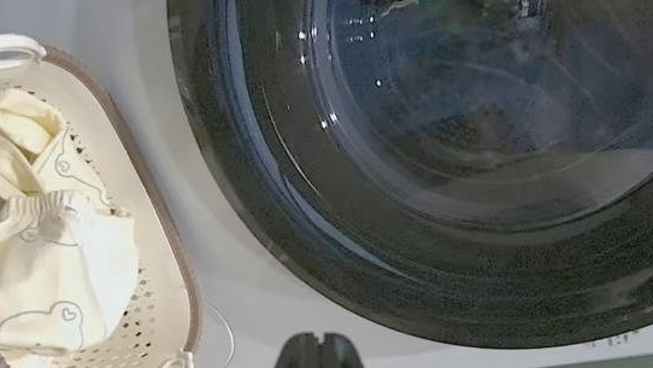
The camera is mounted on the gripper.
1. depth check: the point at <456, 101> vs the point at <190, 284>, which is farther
the point at <190, 284>
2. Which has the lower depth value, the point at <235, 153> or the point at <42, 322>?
the point at <42, 322>
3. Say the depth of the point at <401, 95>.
roughly 0.491 m
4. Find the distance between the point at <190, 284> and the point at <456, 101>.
roughly 0.296 m
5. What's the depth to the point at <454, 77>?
roughly 0.476 m
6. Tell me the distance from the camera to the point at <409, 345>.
roughly 0.555 m
